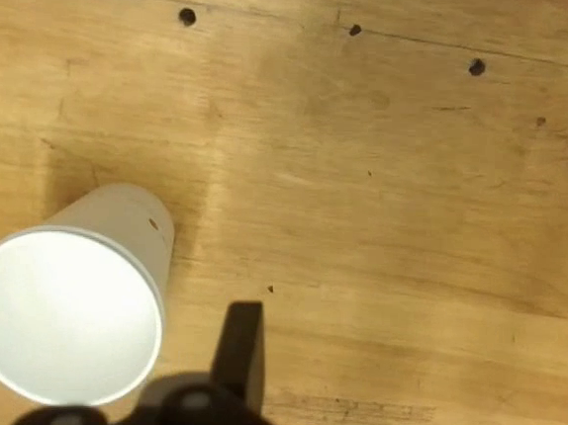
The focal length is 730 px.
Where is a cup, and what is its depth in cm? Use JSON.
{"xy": [63, 314], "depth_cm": 35.2}
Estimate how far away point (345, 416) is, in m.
0.484
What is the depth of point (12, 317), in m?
0.343
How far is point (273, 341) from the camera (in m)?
0.462
